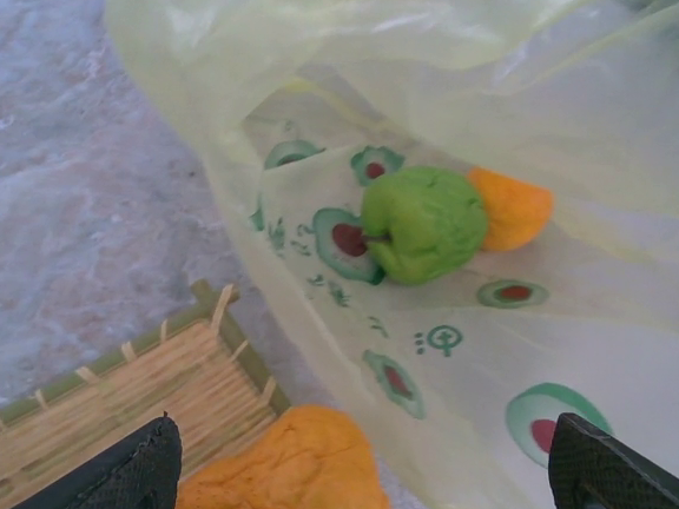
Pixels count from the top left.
For the fingertips to be even with the orange fruit at column 284, row 484, the arm must advance 3.5 cm.
Relative to my fingers, the green fruit at column 422, row 224 is on my right.
Relative to where the gripper currently aims, the orange fruit at column 284, row 484 lies 2.6 cm to the left and 5.7 cm down.
